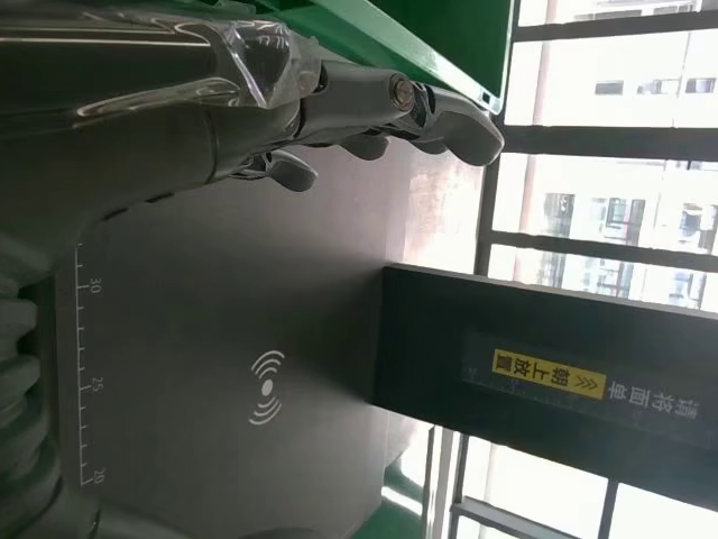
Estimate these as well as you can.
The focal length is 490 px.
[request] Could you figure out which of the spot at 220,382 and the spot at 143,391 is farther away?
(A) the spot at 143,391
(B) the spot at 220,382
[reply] (B) the spot at 220,382
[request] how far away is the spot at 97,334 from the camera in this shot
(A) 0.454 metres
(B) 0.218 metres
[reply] (B) 0.218 metres
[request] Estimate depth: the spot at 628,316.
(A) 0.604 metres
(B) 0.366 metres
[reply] (B) 0.366 metres
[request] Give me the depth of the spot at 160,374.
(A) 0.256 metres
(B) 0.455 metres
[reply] (A) 0.256 metres
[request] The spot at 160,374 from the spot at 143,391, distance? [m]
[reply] 0.013 metres
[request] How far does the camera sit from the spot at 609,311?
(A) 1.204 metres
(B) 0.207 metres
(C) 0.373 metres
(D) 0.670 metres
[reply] (C) 0.373 metres
